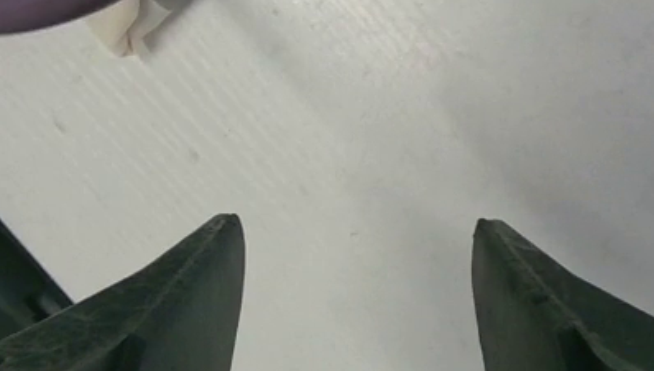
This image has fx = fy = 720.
### please estimate depth for the spot at pixel 529,77
I need it in centimeters. Round it. Don't use digits.
Twenty-one centimetres.

### Estimate the distance between the camera and the spot at pixel 194,204. I need it in centimeters. Round it. Don't use digits.
Twenty-six centimetres.

### Range to the spot at pixel 541,104? I need it in centimeters. Round it. Don't use digits.
Twenty-one centimetres.

### Out of the spot at pixel 483,294 and the spot at pixel 148,135, which is closer in?
The spot at pixel 483,294.

